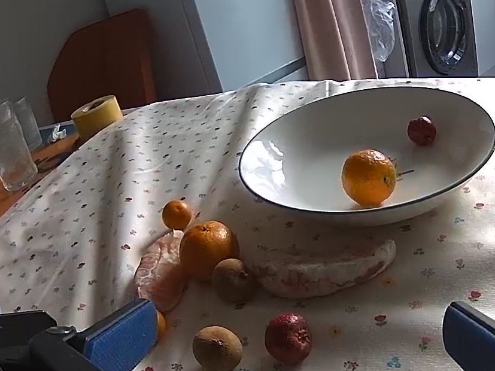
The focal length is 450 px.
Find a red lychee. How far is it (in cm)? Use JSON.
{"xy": [287, 337], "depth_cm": 22.0}
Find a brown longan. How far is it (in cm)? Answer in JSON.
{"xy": [218, 347], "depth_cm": 22.2}
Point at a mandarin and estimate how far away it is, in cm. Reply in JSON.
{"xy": [368, 177], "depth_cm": 30.6}
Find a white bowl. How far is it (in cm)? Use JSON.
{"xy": [285, 155], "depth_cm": 39.2}
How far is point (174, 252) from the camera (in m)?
0.315
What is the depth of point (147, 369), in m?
0.242
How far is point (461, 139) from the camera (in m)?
0.346
